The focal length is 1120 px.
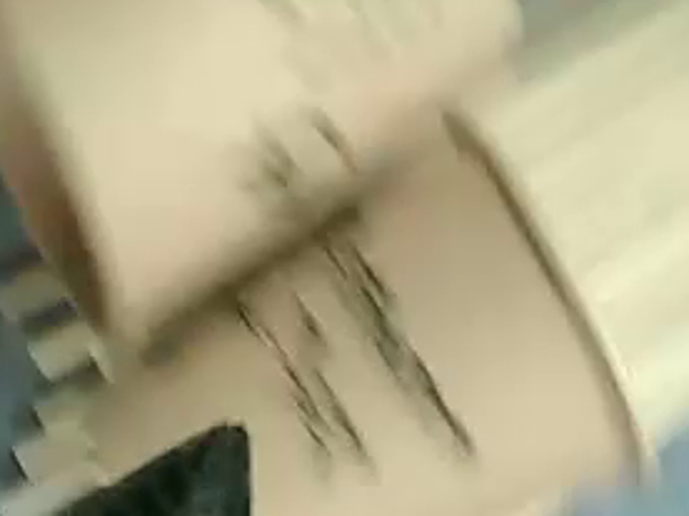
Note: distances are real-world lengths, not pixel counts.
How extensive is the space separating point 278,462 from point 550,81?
4.54 inches

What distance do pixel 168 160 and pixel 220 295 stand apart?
0.034 meters

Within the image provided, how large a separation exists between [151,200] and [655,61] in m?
0.146

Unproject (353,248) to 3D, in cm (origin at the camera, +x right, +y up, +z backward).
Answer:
(0.2, 0.2, -20.0)

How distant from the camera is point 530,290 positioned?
197 mm

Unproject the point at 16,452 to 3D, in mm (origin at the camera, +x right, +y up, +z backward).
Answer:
(-70, -42, -240)

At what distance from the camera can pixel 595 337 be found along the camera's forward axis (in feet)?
0.644

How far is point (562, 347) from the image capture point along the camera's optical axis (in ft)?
0.645

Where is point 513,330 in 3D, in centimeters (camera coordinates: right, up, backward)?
(2.9, -1.3, -19.7)

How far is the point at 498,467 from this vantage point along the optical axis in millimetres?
205

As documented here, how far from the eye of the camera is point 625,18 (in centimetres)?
26.8

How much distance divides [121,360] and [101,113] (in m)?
0.053

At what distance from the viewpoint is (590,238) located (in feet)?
0.877

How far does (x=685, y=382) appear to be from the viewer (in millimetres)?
288

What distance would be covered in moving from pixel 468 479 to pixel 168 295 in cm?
6.4

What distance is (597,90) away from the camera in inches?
10.41

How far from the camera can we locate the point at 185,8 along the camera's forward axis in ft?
0.569
